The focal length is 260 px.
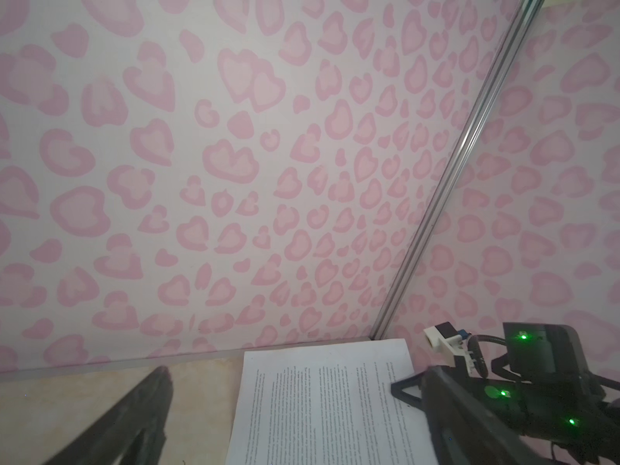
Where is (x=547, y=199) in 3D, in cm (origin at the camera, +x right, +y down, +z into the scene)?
(52.7, -6.8, 61.1)

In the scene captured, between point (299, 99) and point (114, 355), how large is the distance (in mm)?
550

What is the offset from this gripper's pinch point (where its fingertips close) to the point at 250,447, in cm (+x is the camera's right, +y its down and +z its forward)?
(-8.4, 24.9, 29.1)

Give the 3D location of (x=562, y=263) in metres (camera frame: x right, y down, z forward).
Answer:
(0.533, 0.061, 0.584)

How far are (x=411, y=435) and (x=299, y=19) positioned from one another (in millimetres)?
609

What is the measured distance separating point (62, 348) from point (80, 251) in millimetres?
164

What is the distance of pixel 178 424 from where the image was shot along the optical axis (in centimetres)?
38.9

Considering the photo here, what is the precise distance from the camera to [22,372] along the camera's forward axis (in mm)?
371

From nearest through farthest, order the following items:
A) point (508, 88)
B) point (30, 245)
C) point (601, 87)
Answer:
point (30, 245), point (601, 87), point (508, 88)

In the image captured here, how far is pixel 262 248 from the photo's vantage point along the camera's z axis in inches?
21.54

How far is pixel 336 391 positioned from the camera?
431 millimetres

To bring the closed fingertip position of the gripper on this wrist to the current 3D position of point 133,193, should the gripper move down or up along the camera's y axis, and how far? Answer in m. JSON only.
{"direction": "up", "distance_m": 0.107}

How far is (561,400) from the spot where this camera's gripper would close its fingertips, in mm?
393

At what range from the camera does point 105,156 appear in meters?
0.355

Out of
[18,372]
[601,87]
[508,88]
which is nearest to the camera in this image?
[18,372]

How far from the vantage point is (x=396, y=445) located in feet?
1.161

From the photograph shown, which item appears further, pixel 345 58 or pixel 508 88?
pixel 508 88

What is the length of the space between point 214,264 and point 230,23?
0.374 m

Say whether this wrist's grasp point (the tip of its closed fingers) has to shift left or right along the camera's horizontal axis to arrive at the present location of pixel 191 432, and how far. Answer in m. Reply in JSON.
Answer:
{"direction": "left", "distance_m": 0.175}

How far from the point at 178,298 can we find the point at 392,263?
23.60 inches

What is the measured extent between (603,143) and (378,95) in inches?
17.93

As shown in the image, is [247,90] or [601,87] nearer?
[247,90]

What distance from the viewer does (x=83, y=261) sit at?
0.381m

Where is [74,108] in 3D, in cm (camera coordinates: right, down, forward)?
(-30.8, -15.1, 32.2)

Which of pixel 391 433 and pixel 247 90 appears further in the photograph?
pixel 247 90

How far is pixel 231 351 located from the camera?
22.73 inches

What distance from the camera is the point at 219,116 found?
1.367 feet
